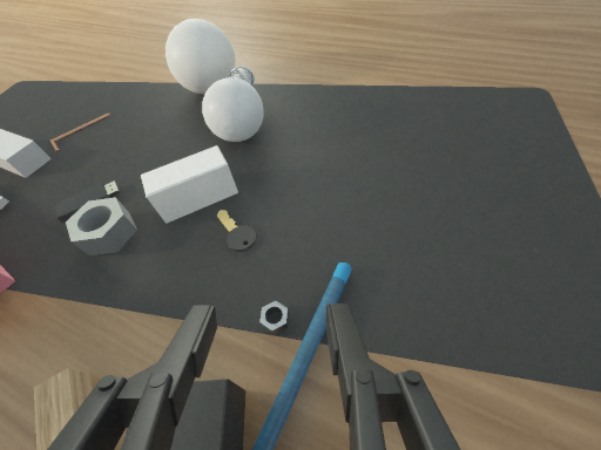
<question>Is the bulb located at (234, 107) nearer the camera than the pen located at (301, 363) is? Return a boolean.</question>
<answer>false</answer>
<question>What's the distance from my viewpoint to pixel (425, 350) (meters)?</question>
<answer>~0.17 m</answer>
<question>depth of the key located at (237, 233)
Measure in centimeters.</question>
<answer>~23 cm</answer>
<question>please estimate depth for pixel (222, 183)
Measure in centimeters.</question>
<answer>~24 cm</answer>
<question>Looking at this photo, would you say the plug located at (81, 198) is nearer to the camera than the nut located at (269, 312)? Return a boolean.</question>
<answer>false</answer>
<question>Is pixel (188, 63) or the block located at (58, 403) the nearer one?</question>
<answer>the block located at (58, 403)</answer>
